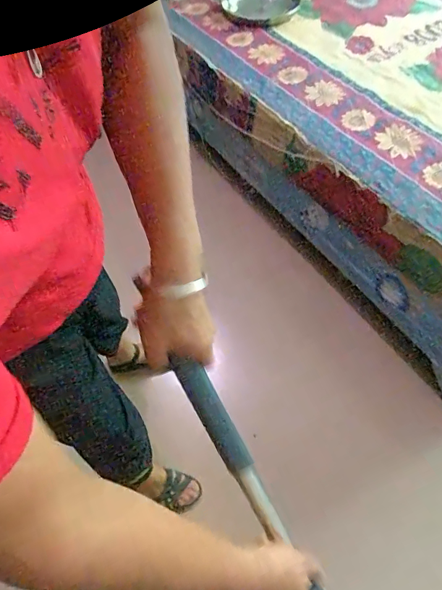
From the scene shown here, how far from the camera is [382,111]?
111.7 centimetres

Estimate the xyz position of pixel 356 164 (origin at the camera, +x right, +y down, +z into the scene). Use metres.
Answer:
(0.335, -0.322, 1.034)

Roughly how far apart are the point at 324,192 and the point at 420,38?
60.8cm

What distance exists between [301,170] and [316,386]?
0.91 m

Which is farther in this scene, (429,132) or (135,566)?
(429,132)

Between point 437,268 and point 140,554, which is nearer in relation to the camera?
point 140,554

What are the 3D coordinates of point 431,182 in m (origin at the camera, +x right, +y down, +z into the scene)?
(0.494, -0.262, 0.983)

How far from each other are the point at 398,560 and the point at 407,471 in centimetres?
27.6

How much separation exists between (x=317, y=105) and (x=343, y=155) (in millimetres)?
220

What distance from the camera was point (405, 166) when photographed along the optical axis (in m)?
1.03

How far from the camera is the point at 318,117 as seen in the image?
3.644ft

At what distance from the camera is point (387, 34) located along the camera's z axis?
4.333 ft

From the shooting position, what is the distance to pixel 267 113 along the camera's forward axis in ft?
3.92

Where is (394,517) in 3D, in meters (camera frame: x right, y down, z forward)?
(0.576, 0.740, 1.378)

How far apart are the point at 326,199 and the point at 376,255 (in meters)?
0.20

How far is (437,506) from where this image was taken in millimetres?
1356

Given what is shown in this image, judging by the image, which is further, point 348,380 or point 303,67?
point 348,380

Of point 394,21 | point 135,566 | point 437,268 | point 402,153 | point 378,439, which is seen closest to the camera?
point 135,566

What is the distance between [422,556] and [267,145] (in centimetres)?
134.9

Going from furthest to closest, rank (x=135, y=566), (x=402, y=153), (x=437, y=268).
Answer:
(x=402, y=153), (x=437, y=268), (x=135, y=566)

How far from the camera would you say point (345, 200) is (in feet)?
3.51

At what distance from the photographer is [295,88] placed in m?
1.23

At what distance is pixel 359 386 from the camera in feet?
5.43
